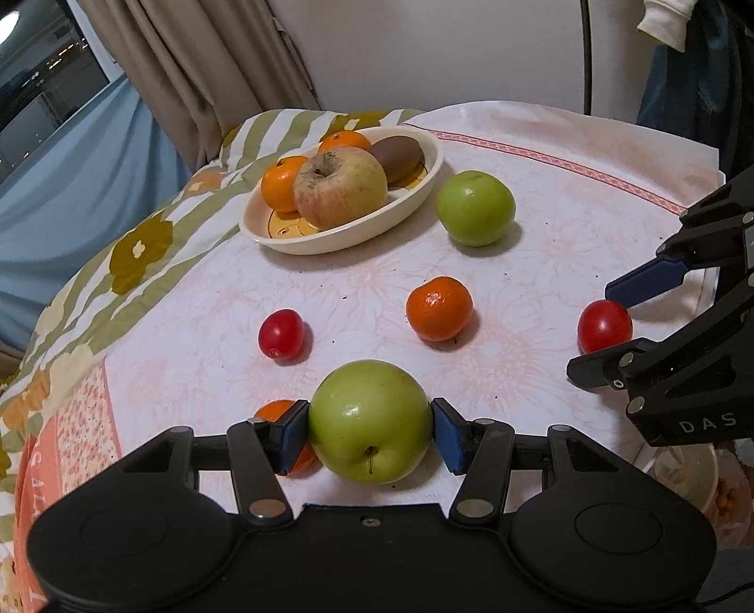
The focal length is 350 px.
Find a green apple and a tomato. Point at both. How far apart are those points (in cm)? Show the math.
Green apple: pixel (370, 422), depth ≈ 12.2 cm
Tomato: pixel (604, 326), depth ≈ 14.4 cm
Gap in the image plane ≈ 11.9 cm
Depth gap = 14.4 − 12.2 = 2.2 cm
Total distance = √(gap in the image plane² + depth gap²) = √(11.9² + 2.2²) = 12.1 cm
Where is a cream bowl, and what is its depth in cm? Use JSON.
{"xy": [424, 188], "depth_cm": 24.5}
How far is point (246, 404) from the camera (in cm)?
21.3
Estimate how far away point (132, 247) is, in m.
0.808
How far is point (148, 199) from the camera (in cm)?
119.7
